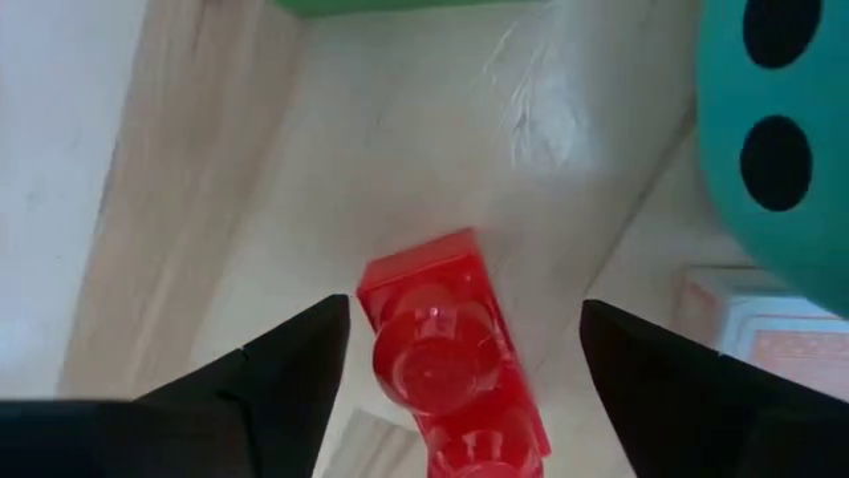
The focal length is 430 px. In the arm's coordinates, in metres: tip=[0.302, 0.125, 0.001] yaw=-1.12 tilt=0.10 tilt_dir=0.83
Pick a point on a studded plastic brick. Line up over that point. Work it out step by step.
Studded plastic brick: pixel (445, 352)
Spot straight below the gripper: (467, 313)
Offset right in the picture ≈ -0.005 m
Offset up in the picture ≈ -0.002 m
Picture right, in the arm's axes = (cos(yaw), sin(yaw)) = (cos(-1.12), sin(-1.12)) = (0.436, -0.900)
Picture up, in the arm's axes = (-sin(yaw), cos(yaw)) = (0.900, 0.436)
Move = offset right * picture right + offset up * picture up = -0.005 * (0.436, -0.900) + (-0.002) * (0.900, 0.436) = (-0.004, 0.004) m
Target = tip + move = (0.302, 0.125) + (-0.004, 0.004) = (0.298, 0.129) m
Length of the move = sqrt((-0.004)^2 + 0.004^2) = 0.006 m
Lined up to begin with (within 0.02 m)? 0.006 < 0.02, so yes
